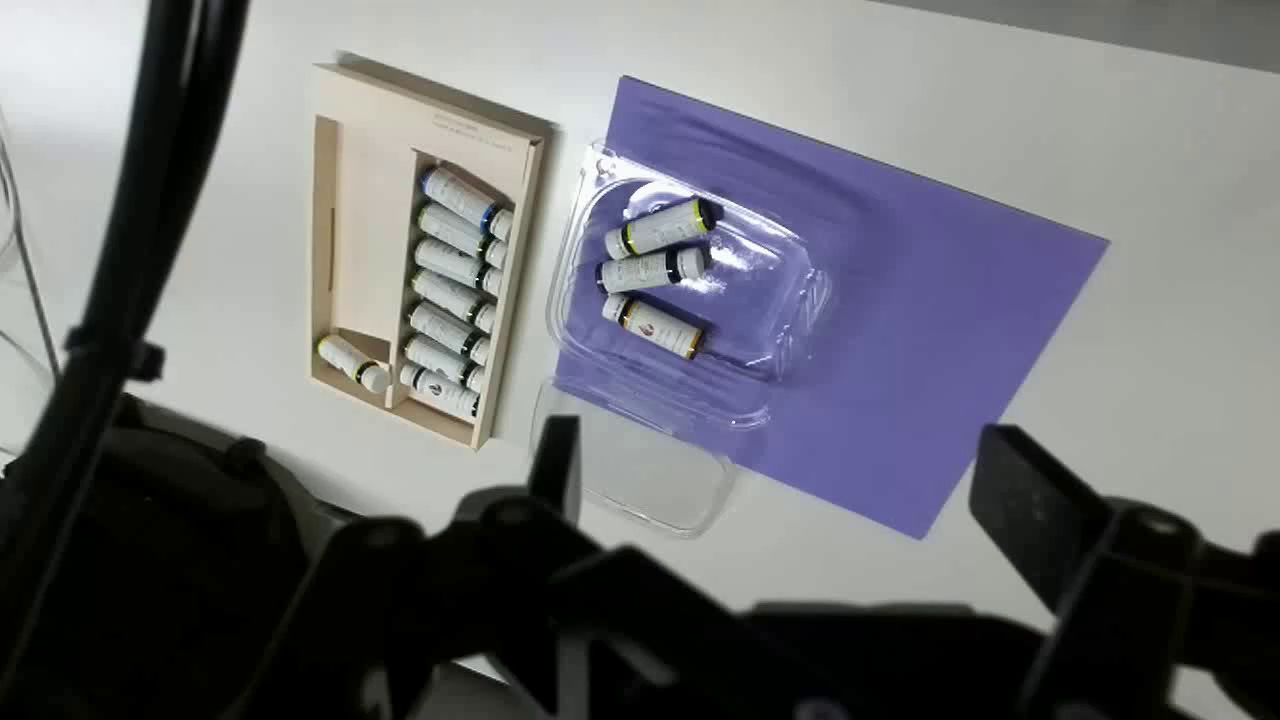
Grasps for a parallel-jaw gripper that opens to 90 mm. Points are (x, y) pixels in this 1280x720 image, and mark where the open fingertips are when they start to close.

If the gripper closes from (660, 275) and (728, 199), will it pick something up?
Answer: No

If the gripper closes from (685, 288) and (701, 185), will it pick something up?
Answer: Yes

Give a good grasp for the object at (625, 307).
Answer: [[603, 239], [719, 265]]

